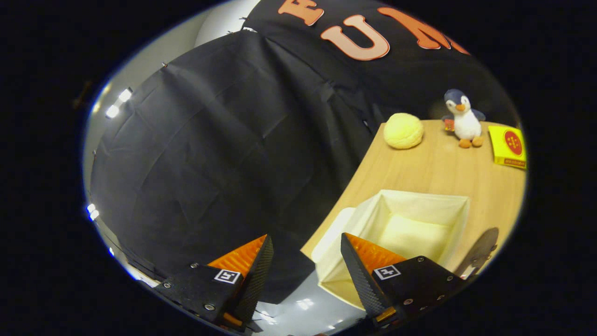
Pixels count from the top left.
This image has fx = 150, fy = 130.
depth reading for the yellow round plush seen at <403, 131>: 45 centimeters
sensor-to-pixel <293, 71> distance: 75 centimeters
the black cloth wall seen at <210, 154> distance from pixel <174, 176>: 23 centimeters
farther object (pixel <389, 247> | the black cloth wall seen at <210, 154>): the black cloth wall seen at <210, 154>
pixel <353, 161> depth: 107 centimeters
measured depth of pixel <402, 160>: 49 centimeters
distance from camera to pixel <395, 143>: 50 centimeters
